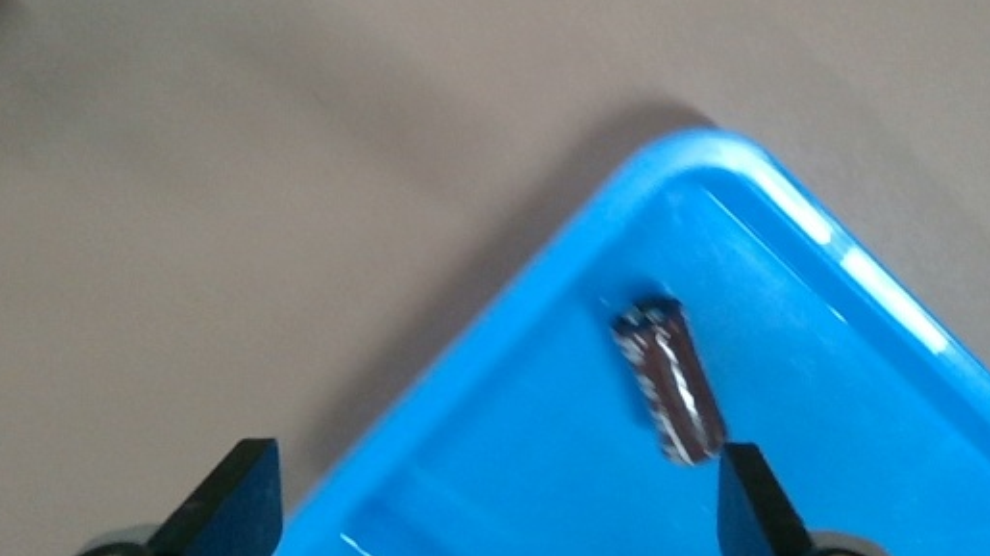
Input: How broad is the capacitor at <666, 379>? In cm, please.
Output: 2.5 centimeters.
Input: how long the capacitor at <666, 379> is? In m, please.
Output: 0.067 meters.
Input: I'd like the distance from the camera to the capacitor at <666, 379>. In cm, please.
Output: 28.3 centimeters.
